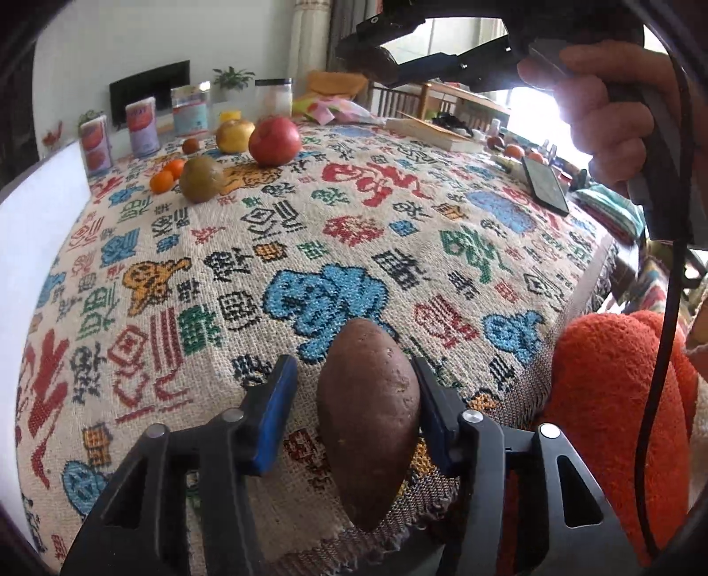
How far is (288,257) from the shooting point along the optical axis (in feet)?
0.612

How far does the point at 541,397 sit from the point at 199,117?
2.134 feet

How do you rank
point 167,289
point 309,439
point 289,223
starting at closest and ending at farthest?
point 309,439 < point 167,289 < point 289,223

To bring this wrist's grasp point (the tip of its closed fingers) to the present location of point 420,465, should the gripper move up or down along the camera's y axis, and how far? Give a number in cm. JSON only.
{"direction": "down", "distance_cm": 3.9}

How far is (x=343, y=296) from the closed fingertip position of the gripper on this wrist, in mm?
48

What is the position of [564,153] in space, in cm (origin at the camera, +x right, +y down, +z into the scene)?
(239.8, -156.7, 205.4)

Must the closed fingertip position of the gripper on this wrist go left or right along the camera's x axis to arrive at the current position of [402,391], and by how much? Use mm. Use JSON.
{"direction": "right", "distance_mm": 18}

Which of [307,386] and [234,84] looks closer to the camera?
[307,386]

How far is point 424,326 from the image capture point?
0.155m

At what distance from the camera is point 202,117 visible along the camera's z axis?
40.7 centimetres

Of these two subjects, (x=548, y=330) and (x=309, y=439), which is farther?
(x=548, y=330)

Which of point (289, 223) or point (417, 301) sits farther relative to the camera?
point (289, 223)

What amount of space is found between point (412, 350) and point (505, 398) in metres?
0.061

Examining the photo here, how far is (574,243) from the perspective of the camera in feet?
0.906

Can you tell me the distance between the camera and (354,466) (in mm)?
74

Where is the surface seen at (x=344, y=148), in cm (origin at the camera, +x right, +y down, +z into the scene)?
(-1.0, -23.6, 40.1)

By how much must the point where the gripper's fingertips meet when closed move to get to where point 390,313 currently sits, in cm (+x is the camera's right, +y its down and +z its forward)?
(2.3, -2.3, 2.8)

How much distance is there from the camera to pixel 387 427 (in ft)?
0.258

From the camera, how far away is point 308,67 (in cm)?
203.3

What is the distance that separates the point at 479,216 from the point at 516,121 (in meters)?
3.448

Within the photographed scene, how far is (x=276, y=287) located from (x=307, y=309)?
0.086 ft

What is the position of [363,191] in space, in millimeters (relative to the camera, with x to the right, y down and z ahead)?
(13, -109, 279)

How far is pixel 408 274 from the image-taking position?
0.187 metres

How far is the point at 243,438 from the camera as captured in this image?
0.066 meters

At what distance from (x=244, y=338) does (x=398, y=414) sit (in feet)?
0.298

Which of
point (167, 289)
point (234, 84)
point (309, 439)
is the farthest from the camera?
point (234, 84)

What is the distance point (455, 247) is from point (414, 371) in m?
0.149
